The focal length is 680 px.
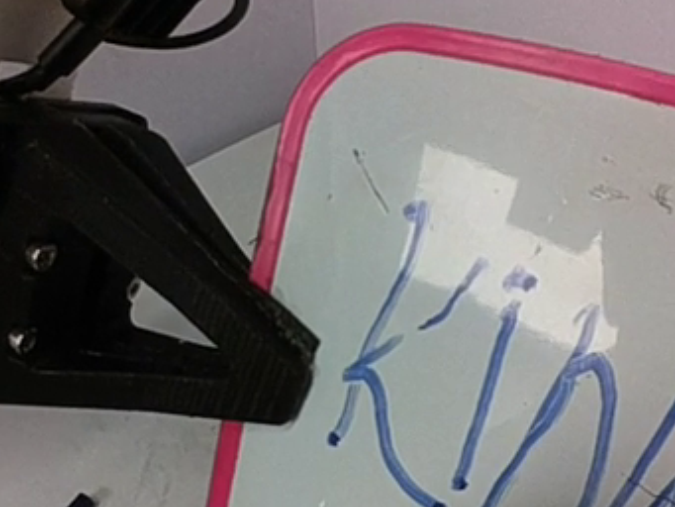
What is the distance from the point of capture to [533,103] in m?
0.126

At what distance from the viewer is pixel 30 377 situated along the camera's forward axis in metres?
0.148

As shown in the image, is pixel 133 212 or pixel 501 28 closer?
pixel 133 212

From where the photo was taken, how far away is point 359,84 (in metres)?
0.141

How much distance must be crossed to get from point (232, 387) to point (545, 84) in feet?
0.300

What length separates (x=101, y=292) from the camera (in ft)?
0.552

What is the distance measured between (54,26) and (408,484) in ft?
0.458

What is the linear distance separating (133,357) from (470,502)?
0.086 metres

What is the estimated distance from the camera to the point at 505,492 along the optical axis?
130 mm

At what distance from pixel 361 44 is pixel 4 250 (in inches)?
3.55

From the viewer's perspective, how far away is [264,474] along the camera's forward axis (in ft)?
0.509

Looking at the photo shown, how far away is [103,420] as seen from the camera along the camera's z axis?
0.419m

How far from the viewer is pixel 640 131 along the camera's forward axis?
11.7 centimetres

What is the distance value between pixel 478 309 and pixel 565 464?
0.116 feet

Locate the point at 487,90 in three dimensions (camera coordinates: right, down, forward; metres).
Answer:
(0.029, -0.032, 0.129)

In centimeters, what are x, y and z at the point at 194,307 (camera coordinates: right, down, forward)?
(-3.1, 1.1, 14.4)

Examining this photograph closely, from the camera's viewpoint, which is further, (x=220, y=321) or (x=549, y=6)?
(x=549, y=6)

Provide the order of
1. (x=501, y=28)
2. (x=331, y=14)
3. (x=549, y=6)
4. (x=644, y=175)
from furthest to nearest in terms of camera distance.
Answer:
(x=331, y=14) → (x=501, y=28) → (x=549, y=6) → (x=644, y=175)

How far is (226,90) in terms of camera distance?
2.360 ft

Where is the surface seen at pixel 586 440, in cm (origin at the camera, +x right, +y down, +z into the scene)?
(4.9, 3.5, 12.3)

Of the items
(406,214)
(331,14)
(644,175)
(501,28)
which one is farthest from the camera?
(331,14)

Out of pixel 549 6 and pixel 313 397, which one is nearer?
pixel 313 397

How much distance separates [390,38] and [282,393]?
0.260 feet
